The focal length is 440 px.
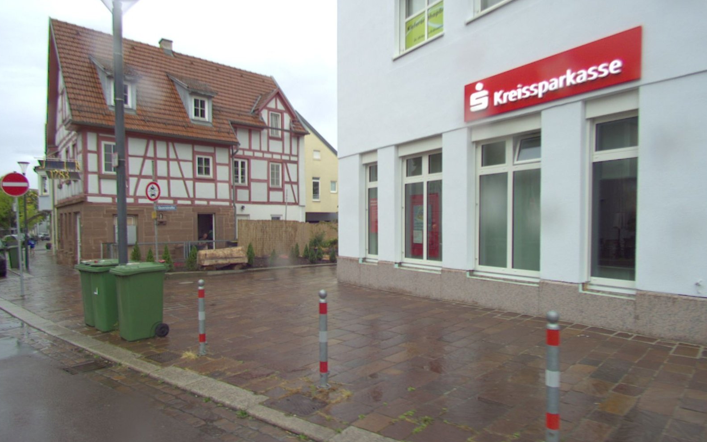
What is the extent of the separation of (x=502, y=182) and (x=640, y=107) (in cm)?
255

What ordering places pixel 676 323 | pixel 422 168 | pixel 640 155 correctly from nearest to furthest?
pixel 676 323 < pixel 640 155 < pixel 422 168

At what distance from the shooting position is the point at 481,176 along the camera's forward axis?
27.8ft

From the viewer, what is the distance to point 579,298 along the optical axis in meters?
6.62

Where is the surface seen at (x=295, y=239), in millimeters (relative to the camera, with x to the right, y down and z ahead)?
(-2897, 886, 22045)

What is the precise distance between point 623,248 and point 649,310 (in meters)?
0.97

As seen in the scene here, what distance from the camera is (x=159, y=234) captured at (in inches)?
727

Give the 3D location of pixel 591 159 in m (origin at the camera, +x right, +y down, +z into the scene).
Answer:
(3.44, -0.86, 6.67)

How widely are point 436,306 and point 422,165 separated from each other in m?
2.93

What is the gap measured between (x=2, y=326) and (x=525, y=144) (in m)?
9.51

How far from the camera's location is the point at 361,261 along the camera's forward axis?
11.2m

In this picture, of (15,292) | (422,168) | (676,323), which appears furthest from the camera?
(15,292)

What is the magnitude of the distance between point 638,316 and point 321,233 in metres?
23.5

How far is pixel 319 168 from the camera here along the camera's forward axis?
38728mm

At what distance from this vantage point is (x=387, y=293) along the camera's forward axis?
33.4ft

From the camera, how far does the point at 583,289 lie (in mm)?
6553

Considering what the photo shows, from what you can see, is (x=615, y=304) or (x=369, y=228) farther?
(x=369, y=228)

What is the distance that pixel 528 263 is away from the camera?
25.0ft

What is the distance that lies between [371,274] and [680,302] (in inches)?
248

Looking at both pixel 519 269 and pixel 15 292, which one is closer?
pixel 519 269

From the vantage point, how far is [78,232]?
60.1 ft

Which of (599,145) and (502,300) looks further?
(502,300)

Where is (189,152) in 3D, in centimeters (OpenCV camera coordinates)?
(-732, -298, 1945)
